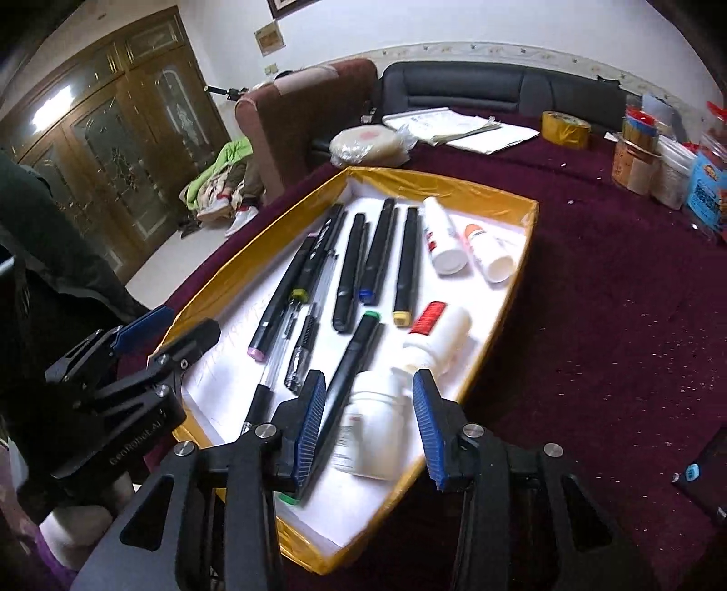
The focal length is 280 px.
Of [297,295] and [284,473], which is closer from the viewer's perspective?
[284,473]

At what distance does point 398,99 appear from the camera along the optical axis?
1238mm

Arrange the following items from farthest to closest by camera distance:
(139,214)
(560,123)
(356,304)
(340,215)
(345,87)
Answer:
(139,214) > (345,87) > (560,123) > (340,215) > (356,304)

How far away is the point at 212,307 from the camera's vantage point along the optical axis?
9.37 inches

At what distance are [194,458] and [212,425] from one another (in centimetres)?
15.4

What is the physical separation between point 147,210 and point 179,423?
10.069ft

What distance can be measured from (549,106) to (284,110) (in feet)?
4.130

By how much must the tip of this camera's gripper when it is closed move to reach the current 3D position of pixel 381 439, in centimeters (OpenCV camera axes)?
(0.7, 3.0, 0.1)

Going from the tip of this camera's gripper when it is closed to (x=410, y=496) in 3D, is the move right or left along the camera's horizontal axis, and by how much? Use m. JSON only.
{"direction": "right", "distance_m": 0.025}

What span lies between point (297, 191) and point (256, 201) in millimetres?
1221

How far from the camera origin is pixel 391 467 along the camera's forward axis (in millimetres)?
125

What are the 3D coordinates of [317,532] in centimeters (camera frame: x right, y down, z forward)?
(-2.8, 13.4, 12.5)

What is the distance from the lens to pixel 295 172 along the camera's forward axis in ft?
4.207

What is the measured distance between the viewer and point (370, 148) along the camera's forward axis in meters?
0.344

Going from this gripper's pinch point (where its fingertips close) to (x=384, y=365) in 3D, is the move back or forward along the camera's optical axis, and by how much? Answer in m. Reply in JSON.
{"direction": "forward", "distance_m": 0.059}

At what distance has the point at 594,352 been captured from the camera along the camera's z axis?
154 mm

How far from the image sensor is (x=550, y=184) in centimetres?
28.7

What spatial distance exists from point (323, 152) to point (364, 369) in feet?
4.317

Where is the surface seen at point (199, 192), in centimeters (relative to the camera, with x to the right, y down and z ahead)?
(-127.5, -88.3, 174.3)

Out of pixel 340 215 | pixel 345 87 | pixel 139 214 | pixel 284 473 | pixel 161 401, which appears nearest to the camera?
pixel 284 473

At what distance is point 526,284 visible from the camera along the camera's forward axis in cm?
20.5

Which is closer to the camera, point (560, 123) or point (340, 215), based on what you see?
point (340, 215)

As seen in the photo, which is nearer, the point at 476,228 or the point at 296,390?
the point at 296,390

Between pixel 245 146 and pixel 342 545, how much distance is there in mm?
2406

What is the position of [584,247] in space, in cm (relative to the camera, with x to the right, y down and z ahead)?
(22.2, -6.1, 21.4)

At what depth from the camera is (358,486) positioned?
0.141 meters

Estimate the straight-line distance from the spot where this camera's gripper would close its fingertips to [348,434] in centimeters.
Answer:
3.2
